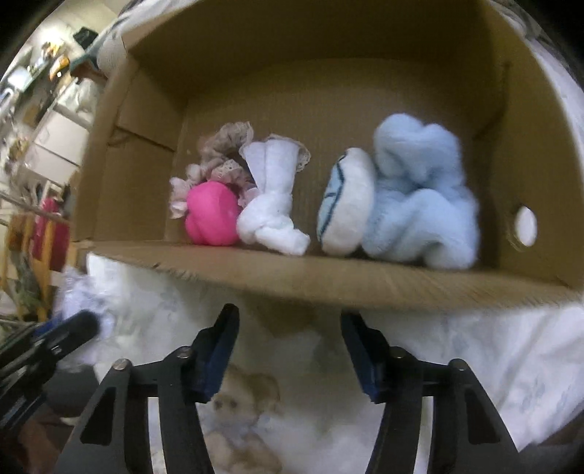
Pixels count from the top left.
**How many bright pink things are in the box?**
Just one

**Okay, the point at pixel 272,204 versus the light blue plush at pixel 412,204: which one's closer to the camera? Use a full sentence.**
Measured from the camera, the closer of the point at pixel 272,204 and the light blue plush at pixel 412,204 is the light blue plush.

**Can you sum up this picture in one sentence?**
A brown open box holding a few soft, colourful items sits on a pale patterned cloth, with black gripper fingers in front of it.

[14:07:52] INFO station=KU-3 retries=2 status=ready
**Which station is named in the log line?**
KU-3

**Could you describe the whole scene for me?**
An open brown box rests on a light, patterned fabric and holds several soft items in pink, white, beige and pale blue. Black gripper fingers reach in from the bottom of the view, and a blurry cluttered area is visible at the upper left.

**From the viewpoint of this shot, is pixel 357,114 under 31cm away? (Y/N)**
Y

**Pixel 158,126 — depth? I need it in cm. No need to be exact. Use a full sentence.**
From the lens, pixel 158,126 is about 17cm away.

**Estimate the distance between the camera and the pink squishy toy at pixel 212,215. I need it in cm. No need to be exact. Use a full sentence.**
The camera sees the pink squishy toy at pixel 212,215 at a depth of 13cm.

